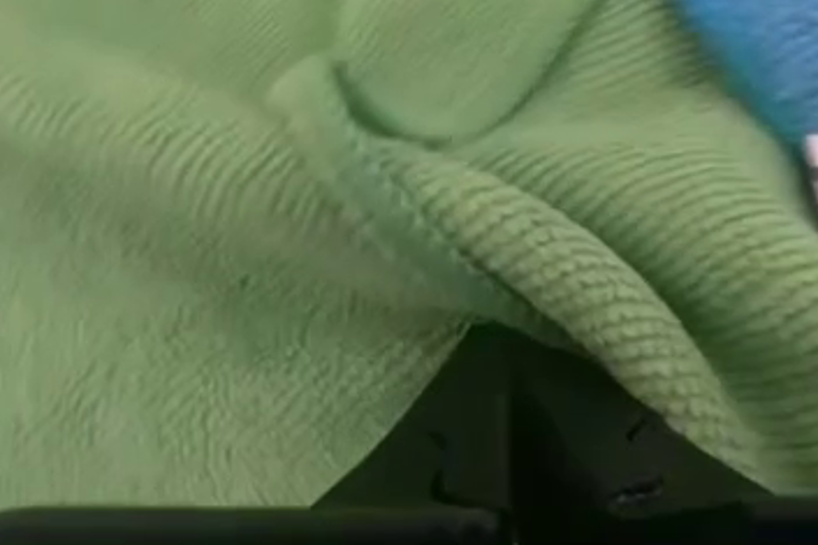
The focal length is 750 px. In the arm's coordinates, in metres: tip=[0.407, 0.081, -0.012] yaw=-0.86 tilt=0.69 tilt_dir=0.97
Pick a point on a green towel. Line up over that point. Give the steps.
Green towel: at (457, 274)
Where the gripper would land: (499, 349)
Gap right in the picture ~ -0.003 m
Gap up in the picture ~ 0.008 m
Picture right, in the arm's axes = (cos(yaw), sin(yaw)) = (cos(-0.86), sin(-0.86)) = (0.652, -0.758)
Picture up, in the arm's axes = (-sin(yaw), cos(yaw)) = (0.758, 0.652)
Move = gap right * picture right + gap up * picture up = -0.003 * (0.652, -0.758) + 0.008 * (0.758, 0.652) = (0.004, 0.007) m
Goal = tip + move = (0.407, 0.081) + (0.004, 0.007) = (0.411, 0.088) m
Length of the move = sqrt(0.004**2 + 0.007**2) = 0.008 m
Already lined up (within 0.02 m)? 0.008 < 0.02, so yes
